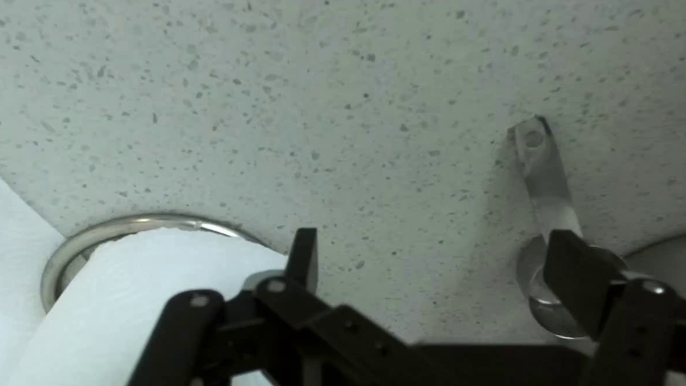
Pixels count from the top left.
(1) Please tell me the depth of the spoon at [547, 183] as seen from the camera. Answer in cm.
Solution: 20 cm.
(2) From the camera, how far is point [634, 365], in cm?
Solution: 8 cm.
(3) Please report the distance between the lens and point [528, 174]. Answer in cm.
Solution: 20 cm.
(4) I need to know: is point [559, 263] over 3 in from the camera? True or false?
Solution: True.
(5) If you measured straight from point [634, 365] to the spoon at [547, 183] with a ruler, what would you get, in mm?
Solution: 136 mm.
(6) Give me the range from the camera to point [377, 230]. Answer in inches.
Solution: 9 in.
